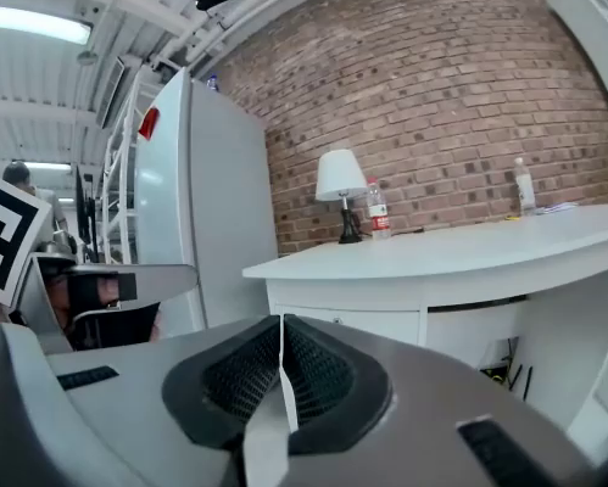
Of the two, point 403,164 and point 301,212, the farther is point 301,212.
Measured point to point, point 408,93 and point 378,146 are 309 millimeters apart.
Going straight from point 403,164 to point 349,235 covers 401 millimeters.
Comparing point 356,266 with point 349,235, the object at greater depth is point 349,235.
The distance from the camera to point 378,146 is 747 millimeters.
